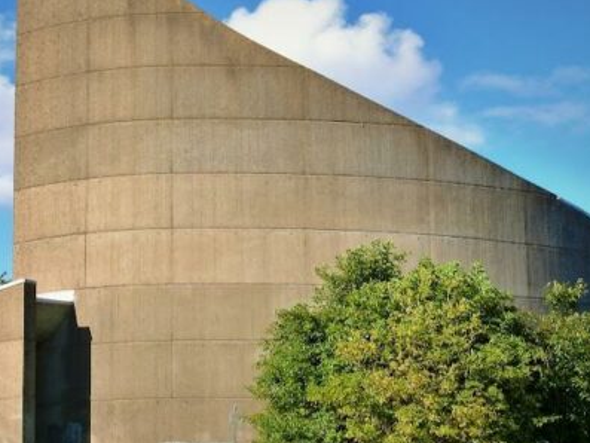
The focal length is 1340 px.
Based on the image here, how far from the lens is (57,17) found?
133 feet

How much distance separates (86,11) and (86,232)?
22.7 ft

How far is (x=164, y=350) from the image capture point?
37116 millimetres

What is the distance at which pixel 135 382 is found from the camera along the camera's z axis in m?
37.0

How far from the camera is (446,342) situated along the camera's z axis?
32.1 m

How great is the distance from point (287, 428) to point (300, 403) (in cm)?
93

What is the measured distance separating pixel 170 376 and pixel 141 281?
282 centimetres

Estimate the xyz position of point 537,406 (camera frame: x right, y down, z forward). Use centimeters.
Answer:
(585, 448, 3286)

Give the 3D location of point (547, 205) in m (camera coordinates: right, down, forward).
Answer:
(7.81, -0.49, 42.07)

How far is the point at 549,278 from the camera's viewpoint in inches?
1635

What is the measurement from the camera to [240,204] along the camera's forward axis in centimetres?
3795

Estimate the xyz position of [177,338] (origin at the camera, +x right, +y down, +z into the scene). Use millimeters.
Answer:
(-3279, 3257, 37170)

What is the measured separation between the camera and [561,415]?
34.7 m

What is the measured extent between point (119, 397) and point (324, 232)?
24.3 feet

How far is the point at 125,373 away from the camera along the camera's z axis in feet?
122

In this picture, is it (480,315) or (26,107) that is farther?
(26,107)

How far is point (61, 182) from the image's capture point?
3911 cm

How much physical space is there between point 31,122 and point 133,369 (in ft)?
27.8

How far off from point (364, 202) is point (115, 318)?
7.88 meters
